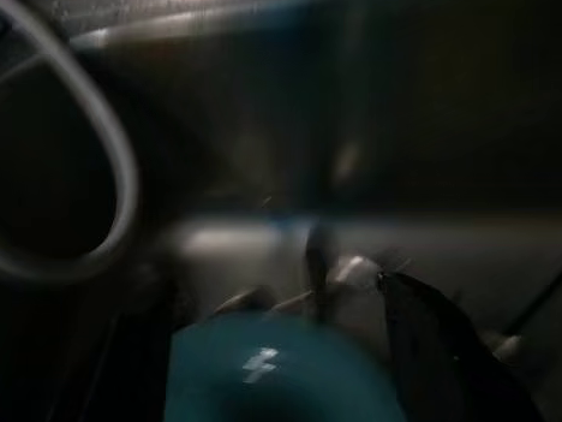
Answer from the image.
Say the depth of the surface at <363, 242>. Answer: ~38.2 centimetres.
Estimate the distance between the camera and the surface at <263, 233>. Answer: ~39.5 centimetres.
What's the camera's distance to the surface at <215, 242>? Answer: ~39.8 centimetres.
Is the surface at <209, 142> nearer than 22 centimetres to the camera or not? Answer: No.
Which one is closer up, the surface at <338, 404> or the surface at <223, 313>? Answer: The surface at <338, 404>.
How distant is the surface at <363, 242> from the surface at <215, 242>? Answer: ~12.0 centimetres.
How far is the surface at <543, 289> from where the picture was taken? Answer: ~34.1 centimetres.
